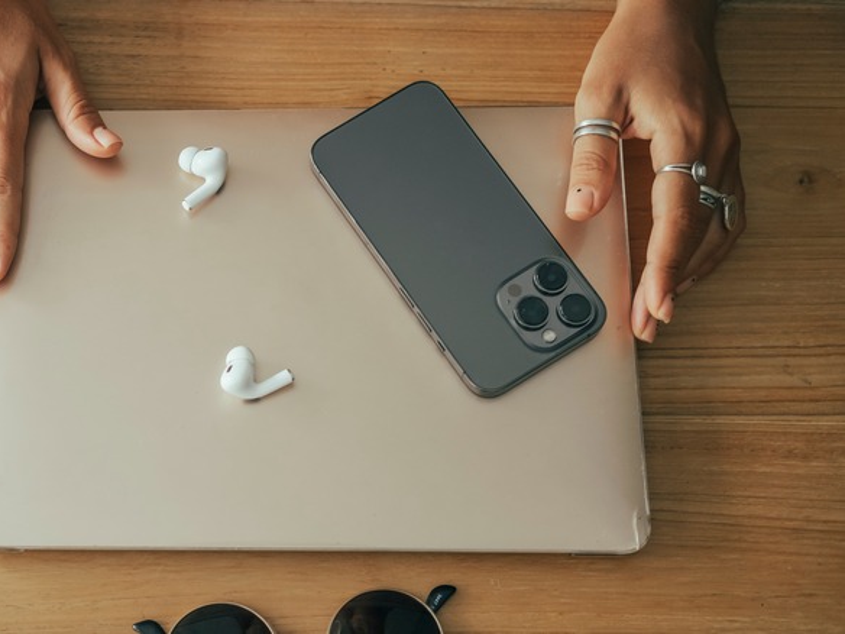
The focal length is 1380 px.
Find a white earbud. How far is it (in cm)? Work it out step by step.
Position in the image: (245, 377)
Opposite edges: (224, 369), (282, 387)
Apparent size = √((282 − 224)² + (387 − 369)²) = 61 px
Actual size ≈ 2.7 cm
Distance = focal length × actual size ÷ apparent size = 1380 × 2.7 ÷ 61 = 61.1 cm
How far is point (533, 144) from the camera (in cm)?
67.1
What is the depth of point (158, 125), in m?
0.682
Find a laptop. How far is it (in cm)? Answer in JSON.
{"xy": [301, 304], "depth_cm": 64.1}
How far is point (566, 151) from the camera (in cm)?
67.0
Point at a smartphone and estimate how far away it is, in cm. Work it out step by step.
Position in the image: (456, 239)
Opposite edges: (361, 115), (551, 361)
Apparent size = √((551 − 361)² + (361 − 115)²) = 311 px
Actual size ≈ 14.6 cm
Distance = focal length × actual size ÷ apparent size = 1380 × 14.6 ÷ 311 = 64.8 cm
